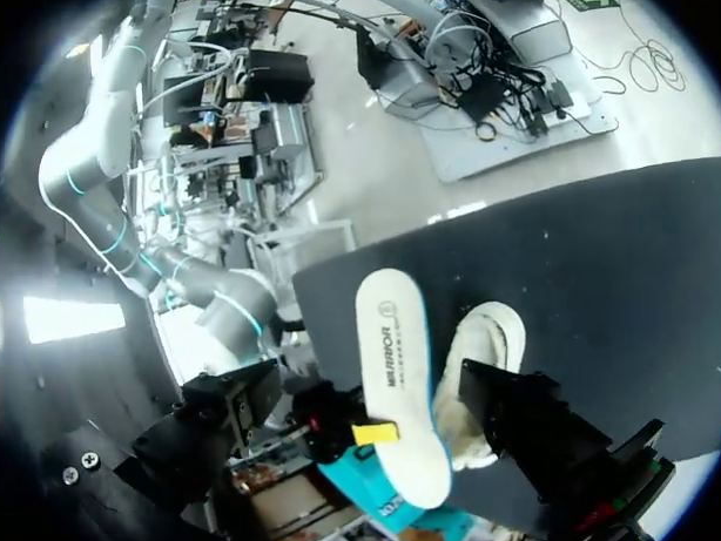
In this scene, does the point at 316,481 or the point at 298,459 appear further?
the point at 298,459

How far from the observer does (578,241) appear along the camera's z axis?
6.58 inches

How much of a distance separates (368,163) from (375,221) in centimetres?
35.3

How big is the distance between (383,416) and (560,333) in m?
0.20

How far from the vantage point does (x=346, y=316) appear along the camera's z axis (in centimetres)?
53.0

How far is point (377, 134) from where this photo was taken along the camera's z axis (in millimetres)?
1260

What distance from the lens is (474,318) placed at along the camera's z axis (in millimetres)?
235

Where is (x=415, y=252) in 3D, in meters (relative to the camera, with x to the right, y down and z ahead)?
(0.076, -0.025, 0.341)

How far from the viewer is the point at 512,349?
8.64 inches

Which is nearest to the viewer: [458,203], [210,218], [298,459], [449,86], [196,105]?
[449,86]

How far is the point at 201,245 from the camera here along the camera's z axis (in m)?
4.02

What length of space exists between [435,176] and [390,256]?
84.5cm

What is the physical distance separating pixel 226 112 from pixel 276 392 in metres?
2.31

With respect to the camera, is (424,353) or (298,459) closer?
(424,353)

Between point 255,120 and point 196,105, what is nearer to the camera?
point 196,105

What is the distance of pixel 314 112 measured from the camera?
1.69 meters

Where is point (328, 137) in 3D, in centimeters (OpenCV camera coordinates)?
(-24.4, -97.2, 162.3)

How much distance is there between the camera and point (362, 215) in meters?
1.53

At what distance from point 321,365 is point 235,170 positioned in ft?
11.01

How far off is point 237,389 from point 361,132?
5.125ft

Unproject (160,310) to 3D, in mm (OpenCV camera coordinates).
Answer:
(-1171, 215, 1082)

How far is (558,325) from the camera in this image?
197 millimetres

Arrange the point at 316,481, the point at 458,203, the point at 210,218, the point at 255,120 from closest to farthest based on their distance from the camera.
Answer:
the point at 458,203, the point at 255,120, the point at 316,481, the point at 210,218
